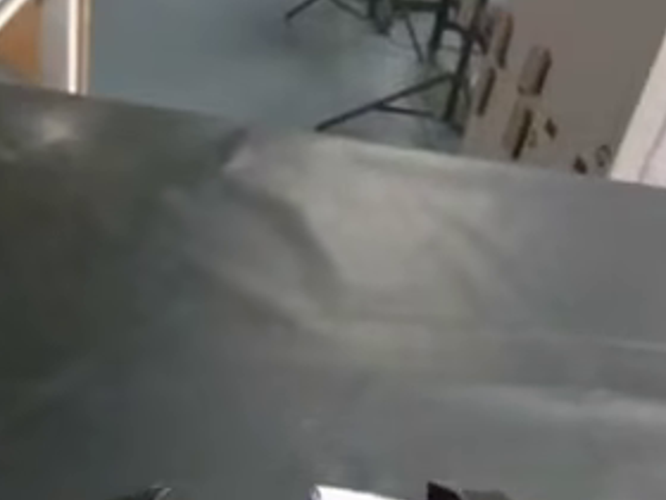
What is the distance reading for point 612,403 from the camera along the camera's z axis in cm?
30.0

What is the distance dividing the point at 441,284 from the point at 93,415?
0.163 meters

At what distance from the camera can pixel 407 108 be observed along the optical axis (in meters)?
2.628

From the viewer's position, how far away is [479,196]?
16.38 inches

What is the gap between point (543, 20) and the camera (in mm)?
1572

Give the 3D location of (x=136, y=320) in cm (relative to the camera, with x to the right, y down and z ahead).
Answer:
(-7.3, 2.6, 28.5)

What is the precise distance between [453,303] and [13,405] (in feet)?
0.593

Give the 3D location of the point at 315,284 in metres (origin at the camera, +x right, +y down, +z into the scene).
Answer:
(-0.008, 0.015, 0.326)

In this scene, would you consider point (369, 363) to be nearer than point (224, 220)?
Yes

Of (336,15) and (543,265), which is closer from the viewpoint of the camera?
(543,265)

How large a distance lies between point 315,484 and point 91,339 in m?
0.097

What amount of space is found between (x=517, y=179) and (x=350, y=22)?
3.039 m

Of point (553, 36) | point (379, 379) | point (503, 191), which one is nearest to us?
point (379, 379)

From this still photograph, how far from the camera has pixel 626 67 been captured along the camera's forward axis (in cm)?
123.9

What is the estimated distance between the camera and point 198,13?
3.126 meters

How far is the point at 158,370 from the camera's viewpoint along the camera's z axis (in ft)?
0.873

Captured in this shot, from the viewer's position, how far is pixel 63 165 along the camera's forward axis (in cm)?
36.4

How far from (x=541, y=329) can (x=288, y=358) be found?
0.113 metres

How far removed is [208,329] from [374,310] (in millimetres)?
70

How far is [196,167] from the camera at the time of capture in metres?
0.385

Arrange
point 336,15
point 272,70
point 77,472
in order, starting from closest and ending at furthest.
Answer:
point 77,472 → point 272,70 → point 336,15

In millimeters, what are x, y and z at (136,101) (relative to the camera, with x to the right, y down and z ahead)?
(-597, -445, 2372)

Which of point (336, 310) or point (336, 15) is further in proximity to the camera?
point (336, 15)
